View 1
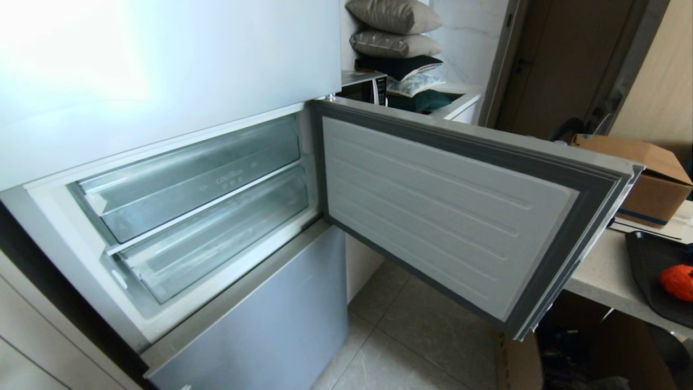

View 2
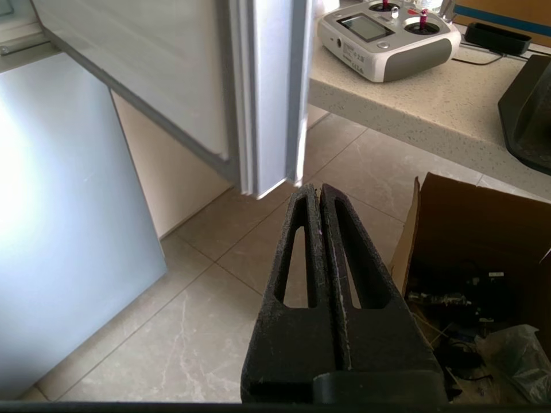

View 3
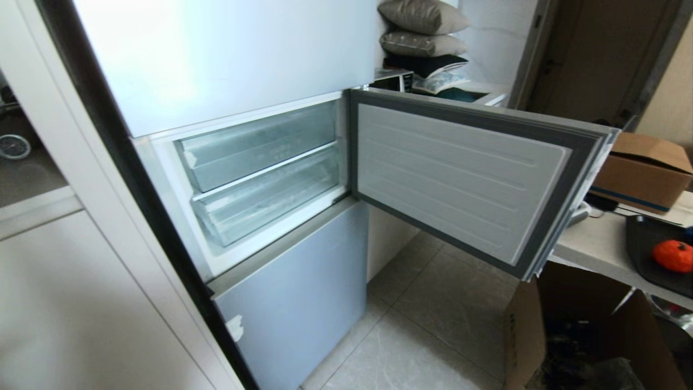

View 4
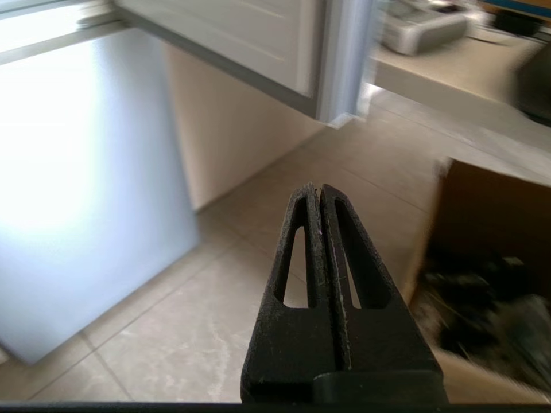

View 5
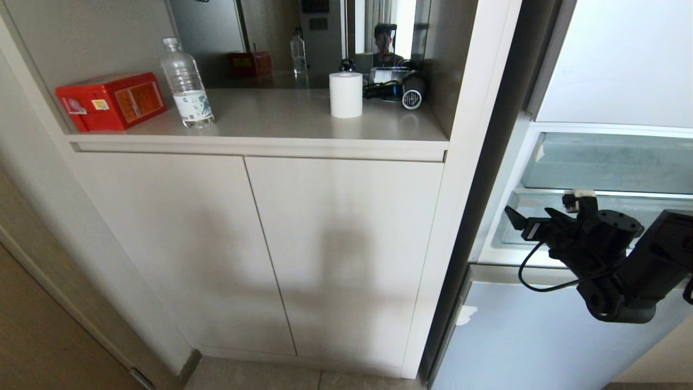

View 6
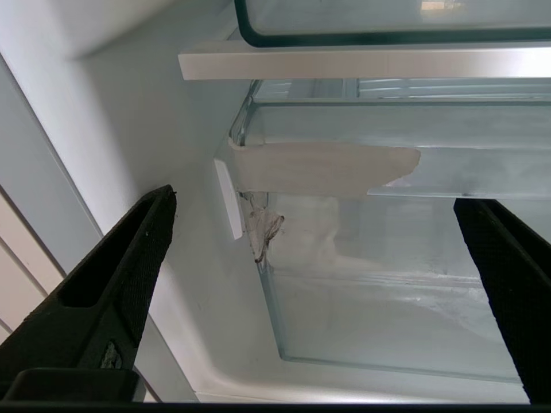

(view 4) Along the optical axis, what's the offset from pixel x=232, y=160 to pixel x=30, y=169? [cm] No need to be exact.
-59
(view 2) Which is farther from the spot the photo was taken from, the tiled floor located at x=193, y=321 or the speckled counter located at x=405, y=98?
tiled floor
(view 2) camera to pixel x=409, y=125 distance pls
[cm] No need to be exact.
45
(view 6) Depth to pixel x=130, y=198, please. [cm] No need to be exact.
14
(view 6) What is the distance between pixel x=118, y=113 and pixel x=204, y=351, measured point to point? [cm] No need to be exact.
13
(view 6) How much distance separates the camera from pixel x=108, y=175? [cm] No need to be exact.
13
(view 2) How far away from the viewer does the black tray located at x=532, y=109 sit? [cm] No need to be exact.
44
